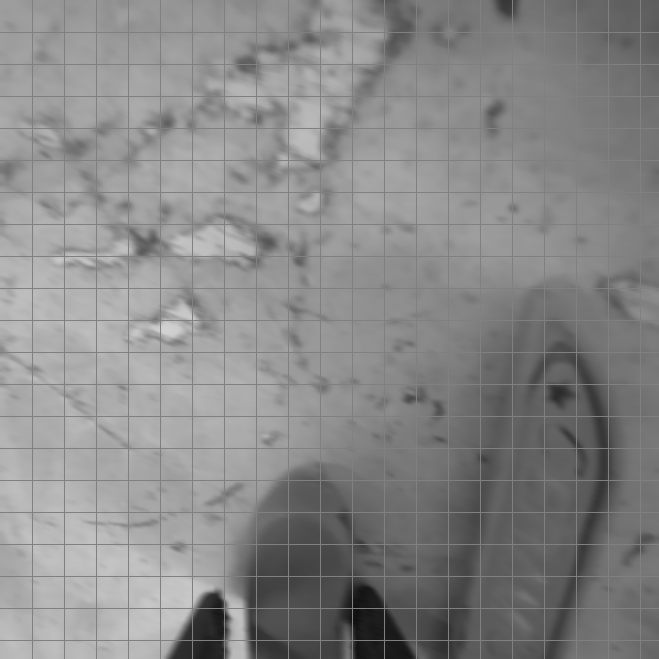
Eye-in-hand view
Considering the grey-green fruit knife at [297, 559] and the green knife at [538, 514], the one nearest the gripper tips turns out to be the grey-green fruit knife.
